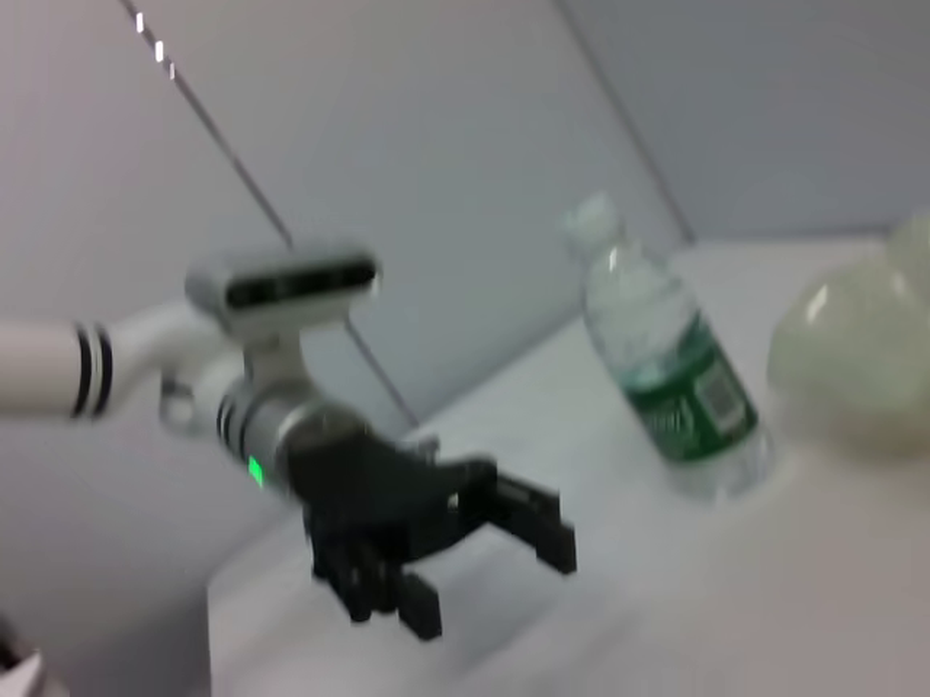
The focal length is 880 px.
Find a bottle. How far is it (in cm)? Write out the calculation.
Pixel: (650, 333)
Endpoints: (579, 209), (742, 491)
Span in the image = √((742 − 579)² + (491 − 209)²) = 326 px
Real span ≈ 17.7 cm
Distance = focal length × real span / span in the image = 880 × 17.7 / 326 = 47.8 cm
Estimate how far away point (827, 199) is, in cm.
72.0
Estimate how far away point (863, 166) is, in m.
0.664
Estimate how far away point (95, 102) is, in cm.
78.7
